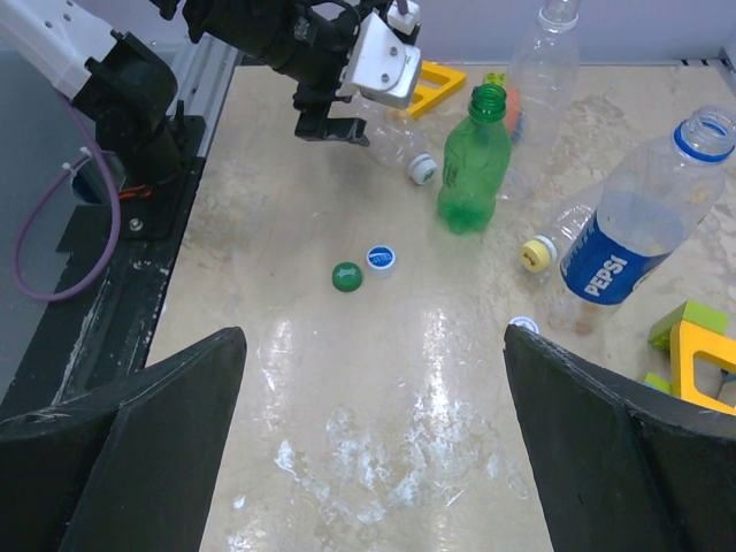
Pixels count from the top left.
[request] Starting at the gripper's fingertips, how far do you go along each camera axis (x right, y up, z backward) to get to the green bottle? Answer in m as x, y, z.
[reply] [0.090, 0.138, -0.242]
